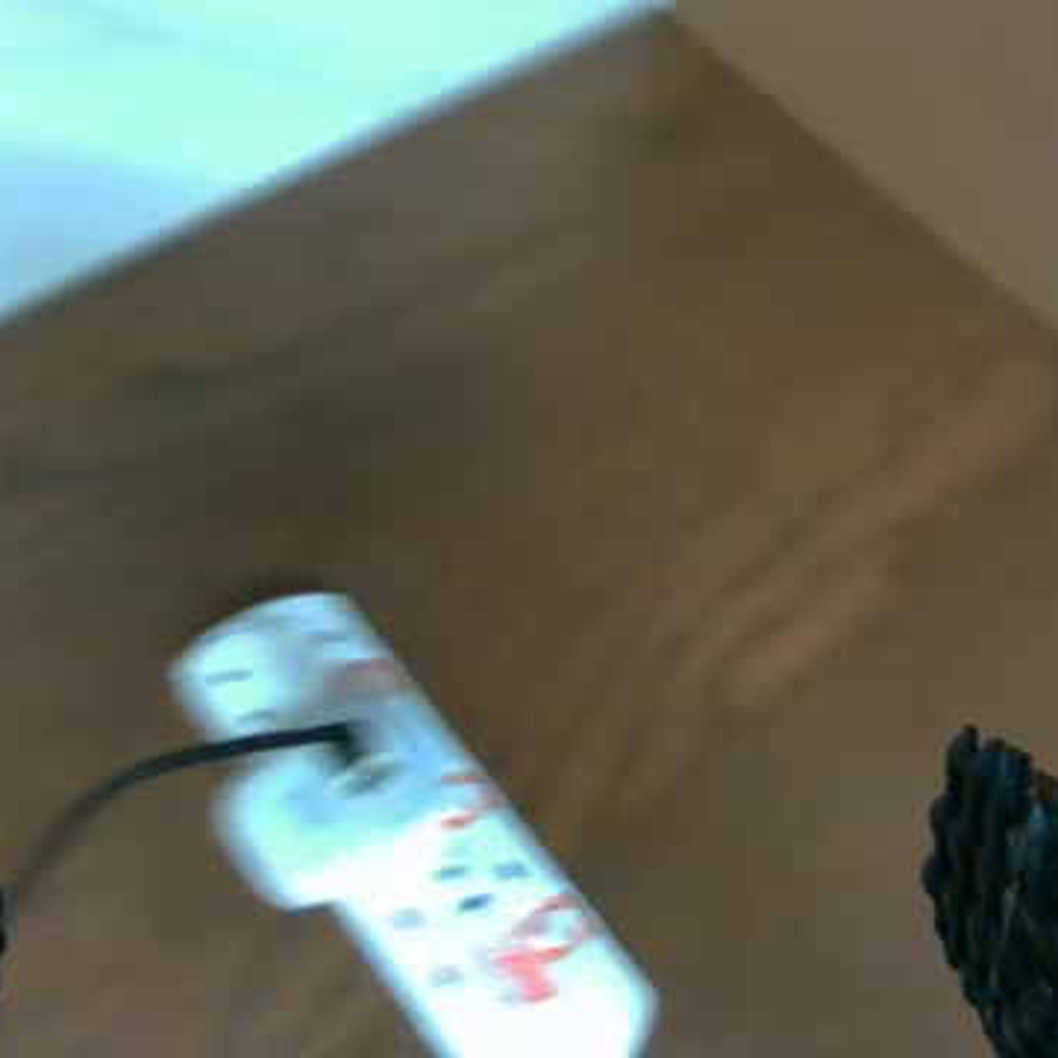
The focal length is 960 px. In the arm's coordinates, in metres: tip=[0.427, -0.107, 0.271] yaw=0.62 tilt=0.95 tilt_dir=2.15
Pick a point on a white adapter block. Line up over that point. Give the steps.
White adapter block: at (392, 839)
Going straight down, the gripper lands at: (397, 1012)
Error right in the image ≈ -0.003 m
Error up in the image ≈ 0.048 m
Image right, in the arm's axes = (cos(yaw), sin(yaw)) = (cos(0.62), sin(0.62)) = (0.814, 0.581)
Image up, in the arm's axes = (-sin(yaw), cos(yaw)) = (-0.581, 0.814)
Move = error right × image right + error up × image up = -0.003 × (0.814, 0.581) + 0.048 × (-0.581, 0.814) = (-0.030, 0.037) m
Target = tip + move = (0.427, -0.107) + (-0.030, 0.037) = (0.397, -0.070) m
Distance to move = √((-0.030)² + 0.037²) = 0.048 m
Lined up before moving (within 0.02 m)? 0.048 ≥ 0.02, so no
